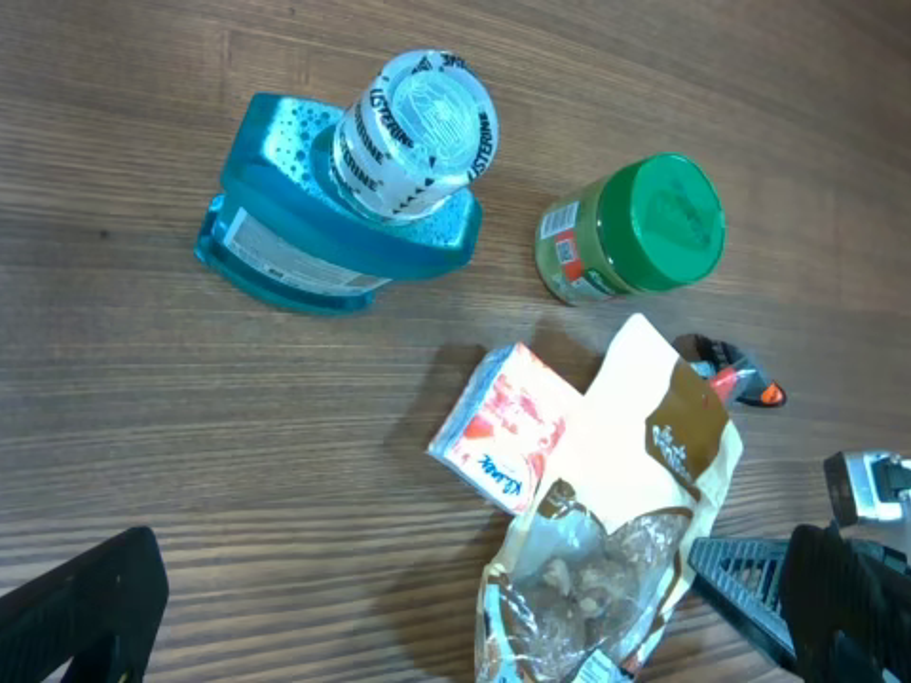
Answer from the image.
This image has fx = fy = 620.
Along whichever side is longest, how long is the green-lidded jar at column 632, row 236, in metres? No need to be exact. 0.10 m
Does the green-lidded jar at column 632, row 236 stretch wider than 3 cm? yes
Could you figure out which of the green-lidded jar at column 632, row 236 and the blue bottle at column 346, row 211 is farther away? the green-lidded jar
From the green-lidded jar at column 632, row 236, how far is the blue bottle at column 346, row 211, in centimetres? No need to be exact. 17 cm
